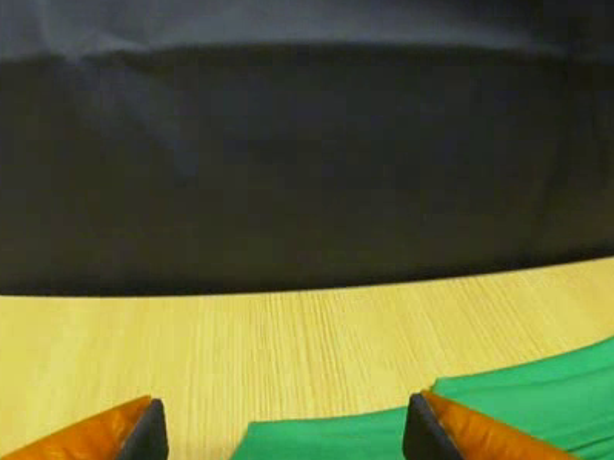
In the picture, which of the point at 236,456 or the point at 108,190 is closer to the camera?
the point at 236,456

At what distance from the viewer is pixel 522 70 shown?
0.261 meters

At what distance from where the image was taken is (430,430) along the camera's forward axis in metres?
0.125

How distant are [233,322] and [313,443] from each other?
0.337 feet

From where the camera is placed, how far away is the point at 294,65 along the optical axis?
24.8 cm

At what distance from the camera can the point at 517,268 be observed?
1.136ft

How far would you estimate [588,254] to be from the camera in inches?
13.82

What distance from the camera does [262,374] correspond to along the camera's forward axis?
0.245 meters

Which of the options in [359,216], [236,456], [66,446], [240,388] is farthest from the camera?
[359,216]

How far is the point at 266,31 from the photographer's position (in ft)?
0.775

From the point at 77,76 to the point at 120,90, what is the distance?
2.6cm

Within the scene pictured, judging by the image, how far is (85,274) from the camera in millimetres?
301

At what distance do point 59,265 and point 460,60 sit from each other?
0.946 feet

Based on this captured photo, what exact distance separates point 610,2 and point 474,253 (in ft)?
0.711

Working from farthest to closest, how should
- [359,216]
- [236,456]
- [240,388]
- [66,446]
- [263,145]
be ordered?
[359,216] > [263,145] > [240,388] > [236,456] > [66,446]

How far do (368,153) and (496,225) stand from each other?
0.113 meters

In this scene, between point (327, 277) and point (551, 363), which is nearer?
point (551, 363)

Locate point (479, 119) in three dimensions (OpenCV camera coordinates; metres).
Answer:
(0.104, -0.075, 0.276)

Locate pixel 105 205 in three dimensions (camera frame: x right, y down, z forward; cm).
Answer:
(-12.0, -1.6, 27.7)

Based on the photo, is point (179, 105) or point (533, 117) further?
point (533, 117)

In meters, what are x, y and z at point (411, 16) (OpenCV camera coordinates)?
(0.057, -0.130, 0.239)

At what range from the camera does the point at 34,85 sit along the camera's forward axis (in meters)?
0.232
